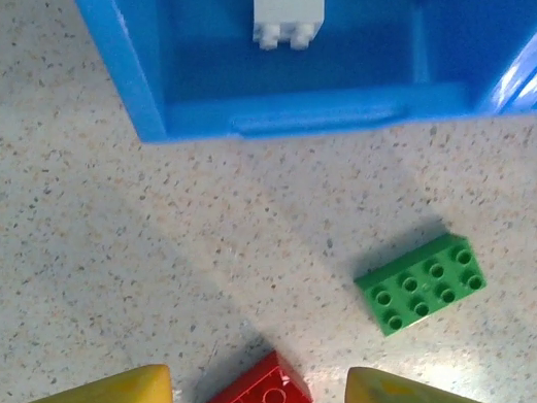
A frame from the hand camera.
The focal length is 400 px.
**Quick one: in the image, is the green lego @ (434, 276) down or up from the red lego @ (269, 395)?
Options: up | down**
up

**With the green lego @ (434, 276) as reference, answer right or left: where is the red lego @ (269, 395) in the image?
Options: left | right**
left

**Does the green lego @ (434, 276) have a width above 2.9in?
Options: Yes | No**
No

